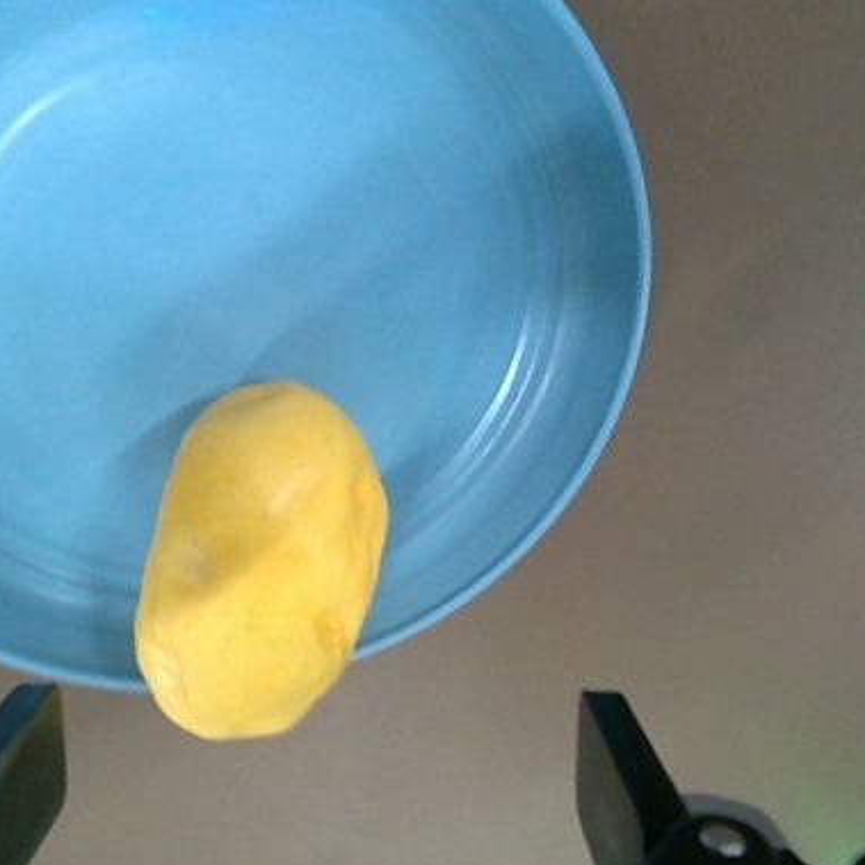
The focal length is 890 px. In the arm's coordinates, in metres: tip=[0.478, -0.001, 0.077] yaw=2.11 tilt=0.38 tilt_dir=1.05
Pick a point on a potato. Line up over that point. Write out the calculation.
Potato: pixel (272, 514)
Where the gripper would land: (310, 617)
Error right in the image ≈ -0.006 m
Error up in the image ≈ 0.022 m
Image right, in the arm's axes = (cos(yaw), sin(yaw)) = (cos(2.11), sin(2.11)) = (-0.513, 0.858)
Image up, in the arm's axes = (-sin(yaw), cos(yaw)) = (-0.858, -0.513)
Move = error right × image right + error up × image up = -0.006 × (-0.513, 0.858) + 0.022 × (-0.858, -0.513) = (-0.016, -0.016) m
Target = tip + move = (0.478, -0.001) + (-0.016, -0.016) = (0.462, -0.017) m
Length of the move = √((-0.016)² + (-0.016)²) = 0.023 m
Lined up already (within 0.02 m)? 0.023 ≥ 0.02, so no
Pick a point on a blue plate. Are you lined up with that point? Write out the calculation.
Blue plate: pixel (115, 131)
Where the gripper would land: (310, 617)
Error right in the image ≈ -0.030 m
Error up in the image ≈ 0.094 m
Image right, in the arm's axes = (cos(yaw), sin(yaw)) = (cos(2.11), sin(2.11)) = (-0.513, 0.858)
Image up, in the arm's axes = (-sin(yaw), cos(yaw)) = (-0.858, -0.513)
Move = error right × image right + error up × image up = -0.030 × (-0.513, 0.858) + 0.094 × (-0.858, -0.513) = (-0.065, -0.074) m
Target = tip + move = (0.478, -0.001) + (-0.065, -0.074) = (0.413, -0.075) m
Length of the move = √((-0.065)² + (-0.074)²) = 0.098 m
Lined up (within 0.02 m)? 0.098 ≥ 0.02, so no
